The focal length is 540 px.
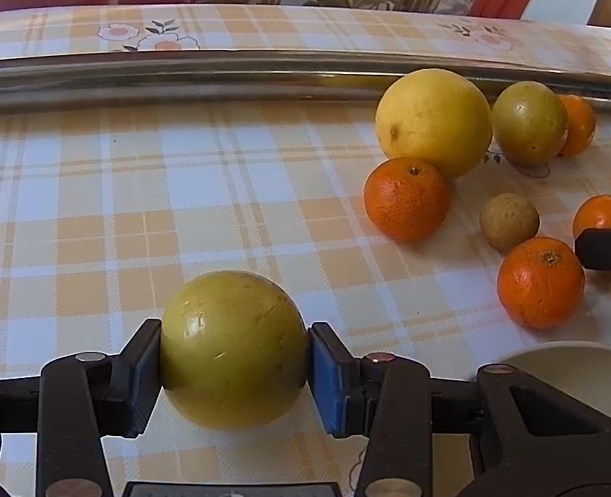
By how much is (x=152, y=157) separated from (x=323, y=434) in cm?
14.6

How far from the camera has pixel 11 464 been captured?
0.141 metres

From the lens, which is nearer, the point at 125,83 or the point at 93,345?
the point at 93,345

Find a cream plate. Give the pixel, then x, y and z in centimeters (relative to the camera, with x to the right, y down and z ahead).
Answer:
(577, 367), at (10.3, 4.6, 18.3)

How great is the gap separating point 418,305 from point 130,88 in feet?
0.569

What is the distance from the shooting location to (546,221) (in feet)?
0.889

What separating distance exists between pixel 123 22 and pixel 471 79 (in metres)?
0.232

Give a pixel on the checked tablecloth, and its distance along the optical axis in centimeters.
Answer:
(26, 222), 20.3 centimeters

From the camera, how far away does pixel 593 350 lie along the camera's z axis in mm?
182

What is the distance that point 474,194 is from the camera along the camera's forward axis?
274 millimetres

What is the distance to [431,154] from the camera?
240mm

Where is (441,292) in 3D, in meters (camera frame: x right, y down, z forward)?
(0.058, 0.019, 0.225)

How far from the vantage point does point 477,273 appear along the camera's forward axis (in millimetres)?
236

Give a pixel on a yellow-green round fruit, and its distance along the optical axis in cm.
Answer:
(234, 352), 12.4 cm

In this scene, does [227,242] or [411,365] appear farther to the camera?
[227,242]

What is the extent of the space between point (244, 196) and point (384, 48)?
0.632ft

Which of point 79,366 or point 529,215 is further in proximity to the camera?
point 529,215

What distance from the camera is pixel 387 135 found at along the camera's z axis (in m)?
0.248

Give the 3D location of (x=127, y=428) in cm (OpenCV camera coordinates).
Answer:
(-3.4, 3.6, 9.9)

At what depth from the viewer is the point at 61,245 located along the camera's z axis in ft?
0.654
